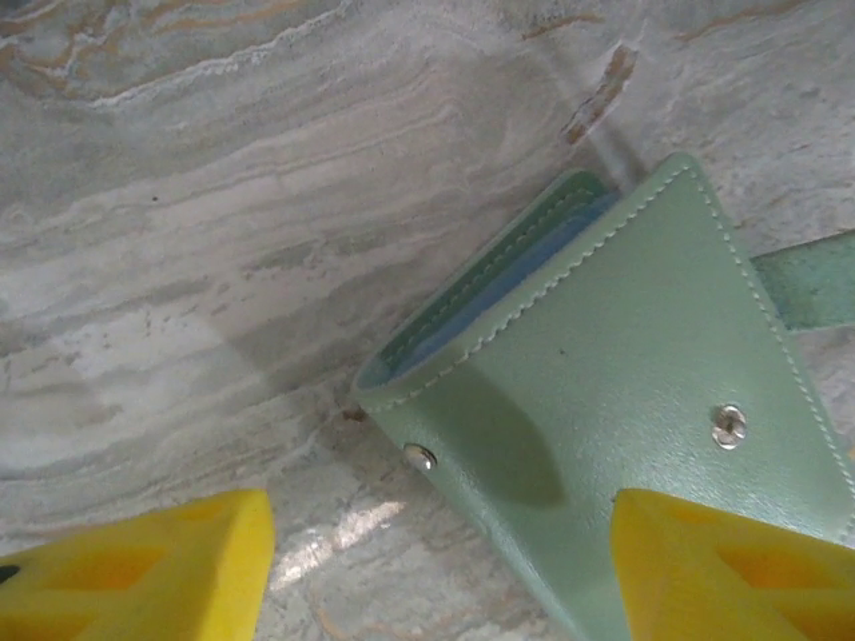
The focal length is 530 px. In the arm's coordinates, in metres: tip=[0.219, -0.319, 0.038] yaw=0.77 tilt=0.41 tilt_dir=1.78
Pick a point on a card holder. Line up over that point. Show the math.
Card holder: at (628, 402)
Going straight down, the gripper lands at: (434, 503)
Gap right in the image ~ 0.036 m
Gap up in the image ~ 0.019 m
Image right, in the arm's axes = (cos(yaw), sin(yaw)) = (cos(0.77), sin(0.77)) = (0.718, 0.696)
Image up, in the arm's axes = (-sin(yaw), cos(yaw)) = (-0.696, 0.718)
Move = gap right * image right + gap up * image up = 0.036 * (0.718, 0.696) + 0.019 * (-0.696, 0.718) = (0.013, 0.039) m
Goal = tip + move = (0.219, -0.319) + (0.013, 0.039) = (0.232, -0.280) m
Length of the move = sqrt(0.013**2 + 0.039**2) = 0.041 m
Lined up already (within 0.02 m)? 0.041 >= 0.02, so no
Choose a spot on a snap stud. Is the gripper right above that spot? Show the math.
Snap stud: at (728, 425)
Going straight down, the gripper lands at: (434, 503)
Gap right in the image ~ 0.063 m
Gap up in the image ~ 0.011 m
Image right, in the arm's axes = (cos(yaw), sin(yaw)) = (cos(0.77), sin(0.77)) = (0.718, 0.696)
Image up, in the arm's axes = (-sin(yaw), cos(yaw)) = (-0.696, 0.718)
Move = gap right * image right + gap up * image up = 0.063 * (0.718, 0.696) + 0.011 * (-0.696, 0.718) = (0.038, 0.052) m
Goal = tip + move = (0.219, -0.319) + (0.038, 0.052) = (0.257, -0.267) m
Length of the move = sqrt(0.038**2 + 0.052**2) = 0.064 m
Lined up (within 0.02 m)? 0.064 >= 0.02, so no
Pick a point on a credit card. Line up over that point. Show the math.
Credit card: at (502, 283)
Going straight down, the gripper lands at: (434, 503)
Gap right in the image ~ 0.015 m
Gap up in the image ~ 0.041 m
Image right, in the arm's axes = (cos(yaw), sin(yaw)) = (cos(0.77), sin(0.77)) = (0.718, 0.696)
Image up, in the arm's axes = (-sin(yaw), cos(yaw)) = (-0.696, 0.718)
Move = gap right * image right + gap up * image up = 0.015 * (0.718, 0.696) + 0.041 * (-0.696, 0.718) = (-0.018, 0.040) m
Goal = tip + move = (0.219, -0.319) + (-0.018, 0.040) = (0.201, -0.279) m
Length of the move = sqrt((-0.018)**2 + 0.040**2) = 0.044 m
Lined up already (within 0.02 m)? 0.044 >= 0.02, so no
